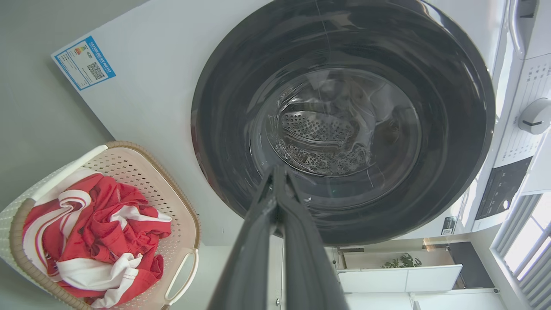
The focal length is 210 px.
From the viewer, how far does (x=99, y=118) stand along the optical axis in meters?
0.417

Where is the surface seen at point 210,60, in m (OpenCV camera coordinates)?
(-0.102, -0.158, 0.321)

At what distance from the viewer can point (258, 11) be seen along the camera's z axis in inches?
11.13

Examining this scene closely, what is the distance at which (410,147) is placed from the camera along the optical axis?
0.349m

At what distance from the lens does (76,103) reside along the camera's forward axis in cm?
42.3

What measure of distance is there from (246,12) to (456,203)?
539 millimetres

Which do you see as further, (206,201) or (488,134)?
(206,201)

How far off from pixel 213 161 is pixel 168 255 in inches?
10.65

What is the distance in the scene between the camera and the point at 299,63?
31.4 cm

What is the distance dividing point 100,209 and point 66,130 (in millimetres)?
176

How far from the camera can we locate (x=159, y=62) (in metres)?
0.341

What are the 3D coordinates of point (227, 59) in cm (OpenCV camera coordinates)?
(-7.3, -15.6, 31.2)

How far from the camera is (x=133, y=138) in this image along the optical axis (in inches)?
17.25

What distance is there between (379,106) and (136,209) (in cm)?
51.6

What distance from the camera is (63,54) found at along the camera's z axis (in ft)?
1.146

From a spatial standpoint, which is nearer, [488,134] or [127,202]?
[488,134]

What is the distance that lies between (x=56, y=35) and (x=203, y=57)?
337mm

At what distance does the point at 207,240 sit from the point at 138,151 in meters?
0.358

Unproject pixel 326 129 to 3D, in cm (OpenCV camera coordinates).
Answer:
(9.8, -6.6, 41.3)

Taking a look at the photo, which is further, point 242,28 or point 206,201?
point 206,201

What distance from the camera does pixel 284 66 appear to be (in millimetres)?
320
